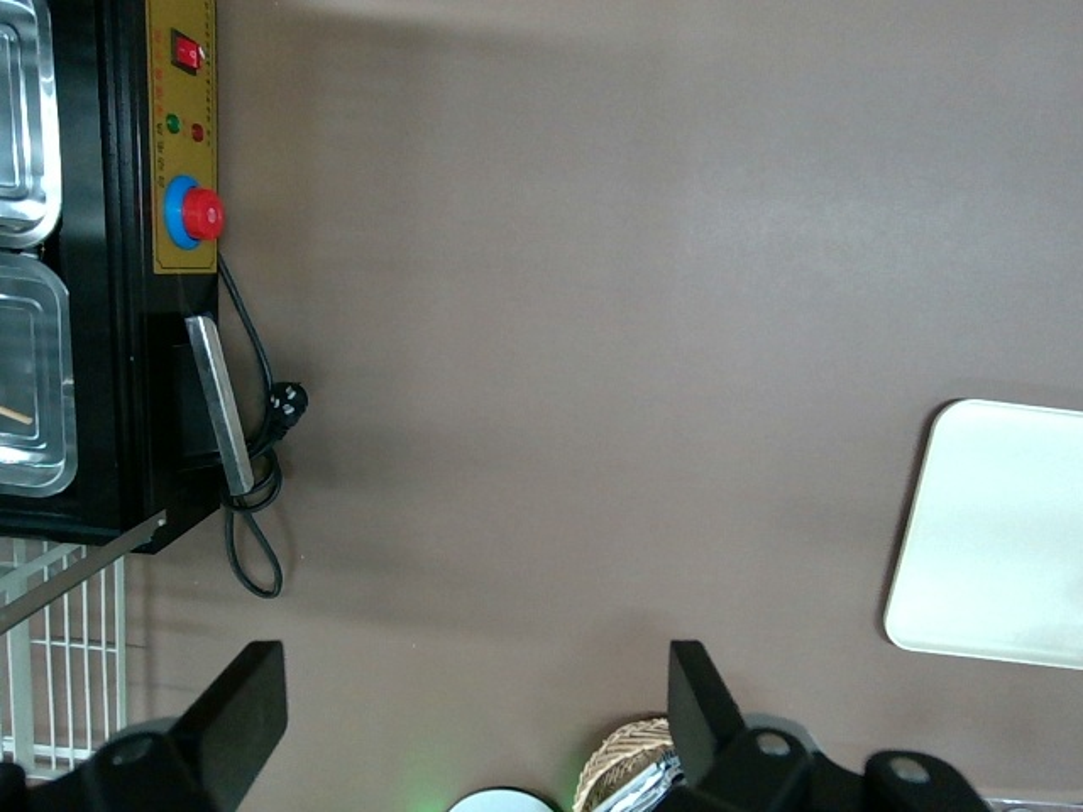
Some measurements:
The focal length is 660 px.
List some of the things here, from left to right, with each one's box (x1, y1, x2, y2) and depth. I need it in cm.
1. white wire rack: [0, 540, 127, 780], 67.9 cm
2. clear plastic container: [0, 254, 78, 497], 46.5 cm
3. black machine: [0, 0, 223, 551], 45.4 cm
4. wicker basket: [574, 717, 673, 812], 64.5 cm
5. white rectangular tray: [885, 399, 1083, 668], 62.8 cm

